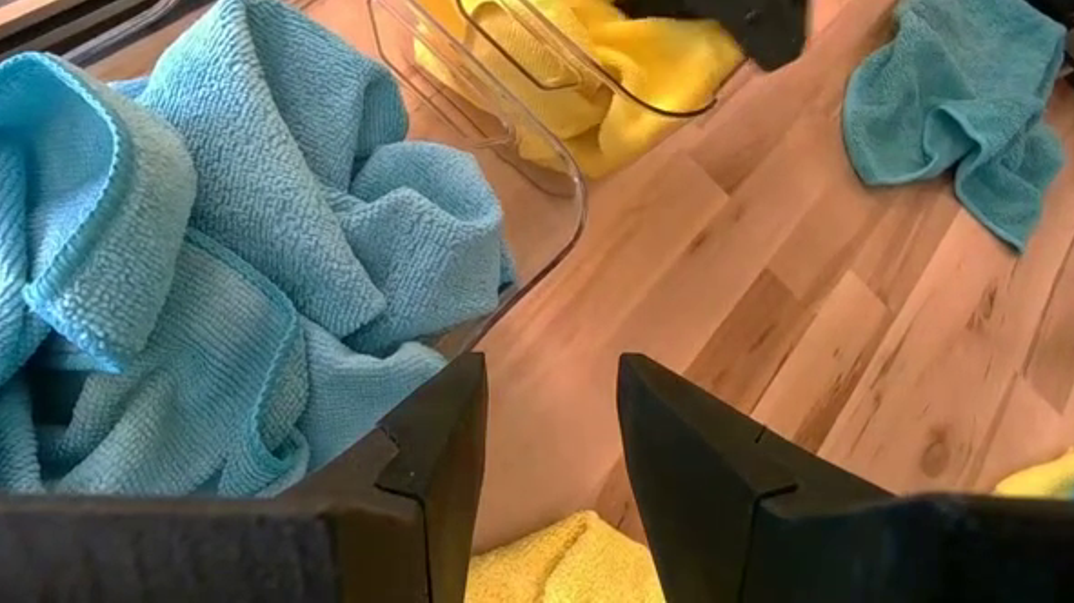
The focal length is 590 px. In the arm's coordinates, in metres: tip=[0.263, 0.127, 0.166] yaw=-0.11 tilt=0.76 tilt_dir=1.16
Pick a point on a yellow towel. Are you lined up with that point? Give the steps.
Yellow towel: at (576, 563)
Where the gripper would land if lowered straight down: (428, 459)
Gap right in the picture ~ 0.062 m
Gap up in the picture ~ -0.043 m
Picture right, in the arm's axes = (cos(yaw), sin(yaw)) = (cos(-0.11), sin(-0.11)) = (0.994, -0.110)
Picture up, in the arm's axes = (-sin(yaw), cos(yaw)) = (0.110, 0.994)
Move = gap right * picture right + gap up * picture up = 0.062 * (0.994, -0.110) + (-0.043) * (0.110, 0.994) = (0.057, -0.050) m
Goal = tip + move = (0.263, 0.127) + (0.057, -0.050) = (0.320, 0.077) m
Distance to move = sqrt(0.057**2 + (-0.050)**2) = 0.076 m
Lined up (within 0.02 m)? 0.076 >= 0.02, so no
